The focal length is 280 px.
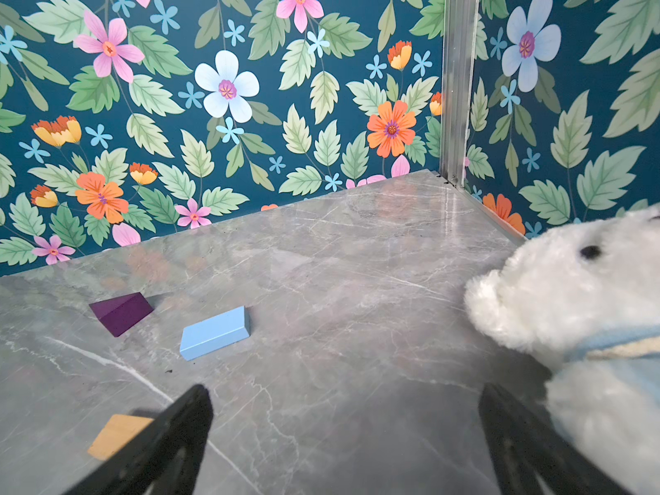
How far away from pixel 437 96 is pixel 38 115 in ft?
1.946

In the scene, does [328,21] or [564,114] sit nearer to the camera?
[564,114]

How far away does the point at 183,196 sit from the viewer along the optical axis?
1.517 ft

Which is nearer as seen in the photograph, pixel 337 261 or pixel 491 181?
pixel 337 261

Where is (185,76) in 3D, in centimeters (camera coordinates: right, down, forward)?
(-20.5, -22.5, 38.8)

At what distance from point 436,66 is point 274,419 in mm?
499

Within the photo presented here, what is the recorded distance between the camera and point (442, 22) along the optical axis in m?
0.413

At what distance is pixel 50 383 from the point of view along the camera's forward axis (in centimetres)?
27.0

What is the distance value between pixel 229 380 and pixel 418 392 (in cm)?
15.6

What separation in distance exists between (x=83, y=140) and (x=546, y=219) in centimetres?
62.6

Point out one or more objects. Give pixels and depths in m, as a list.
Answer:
- purple triangle (122, 312): 0.305 m
- white plush bear (598, 291): 0.130 m

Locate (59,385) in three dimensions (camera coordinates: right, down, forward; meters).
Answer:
(-0.261, 0.124, 0.267)

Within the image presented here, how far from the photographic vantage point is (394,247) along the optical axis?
342 millimetres

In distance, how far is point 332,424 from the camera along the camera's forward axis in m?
0.198

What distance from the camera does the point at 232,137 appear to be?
17.08 inches

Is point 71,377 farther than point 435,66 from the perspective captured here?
No

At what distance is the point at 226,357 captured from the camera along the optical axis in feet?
0.850

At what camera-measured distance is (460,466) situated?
0.168 meters
